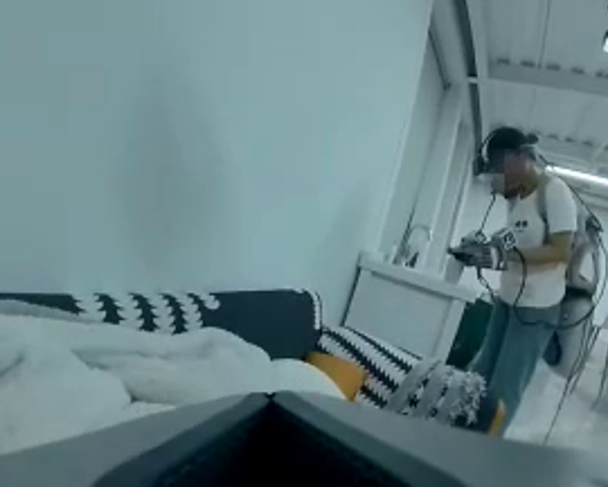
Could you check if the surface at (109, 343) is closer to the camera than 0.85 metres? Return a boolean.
true
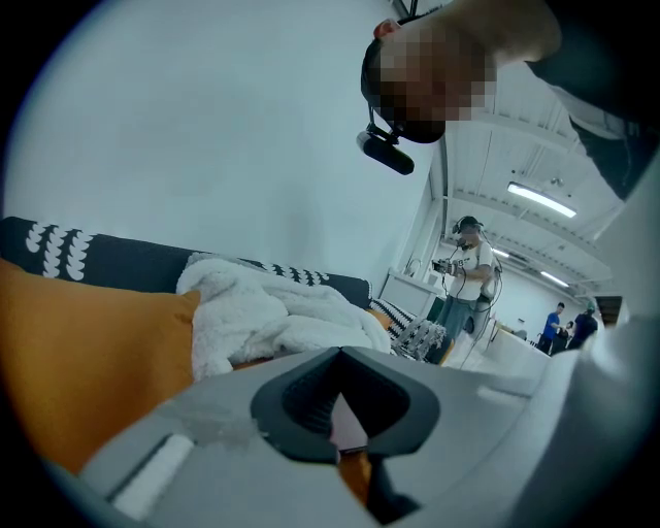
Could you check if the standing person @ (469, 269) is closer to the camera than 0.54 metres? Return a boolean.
false
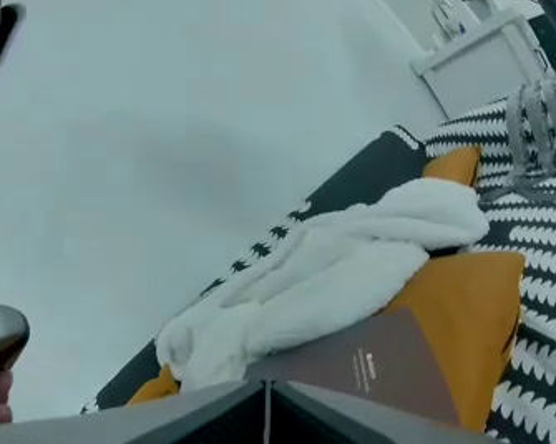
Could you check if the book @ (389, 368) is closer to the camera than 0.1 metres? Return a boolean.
false
